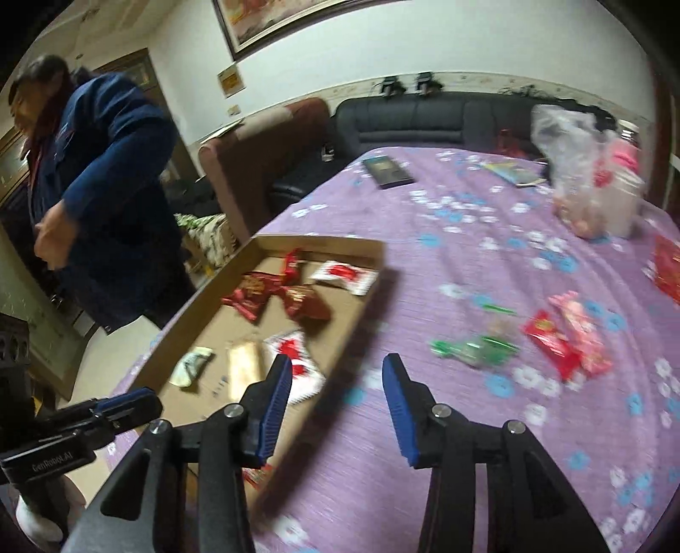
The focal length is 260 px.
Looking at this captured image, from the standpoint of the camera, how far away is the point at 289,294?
266 millimetres

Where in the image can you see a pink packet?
(580, 332)

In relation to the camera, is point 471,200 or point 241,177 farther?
point 241,177

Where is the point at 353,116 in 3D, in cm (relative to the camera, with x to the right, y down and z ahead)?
(11.1, -107.7, 132.6)

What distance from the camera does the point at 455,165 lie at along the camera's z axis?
47.4 centimetres

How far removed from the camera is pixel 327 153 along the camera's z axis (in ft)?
4.88

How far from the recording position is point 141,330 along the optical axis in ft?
5.68

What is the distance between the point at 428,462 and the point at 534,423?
0.16 m

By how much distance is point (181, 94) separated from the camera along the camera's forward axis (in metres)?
1.96

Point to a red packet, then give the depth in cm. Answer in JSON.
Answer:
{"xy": [550, 344], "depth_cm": 16.8}

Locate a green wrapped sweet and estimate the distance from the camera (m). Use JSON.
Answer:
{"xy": [476, 346], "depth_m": 0.190}

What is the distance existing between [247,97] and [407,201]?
2295 mm

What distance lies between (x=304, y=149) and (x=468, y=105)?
1.03 metres

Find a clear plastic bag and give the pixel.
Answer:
(590, 177)

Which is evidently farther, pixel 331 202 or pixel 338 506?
pixel 331 202

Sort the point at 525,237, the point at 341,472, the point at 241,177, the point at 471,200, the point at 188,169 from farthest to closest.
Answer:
the point at 188,169 > the point at 241,177 > the point at 471,200 > the point at 525,237 > the point at 341,472

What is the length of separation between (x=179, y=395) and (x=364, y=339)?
214 mm

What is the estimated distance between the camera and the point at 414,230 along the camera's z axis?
340 mm

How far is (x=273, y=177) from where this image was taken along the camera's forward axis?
4.479 feet

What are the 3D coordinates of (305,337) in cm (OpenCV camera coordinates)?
(-3.0, 4.4, 25.9)

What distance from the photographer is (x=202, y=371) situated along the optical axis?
257 millimetres
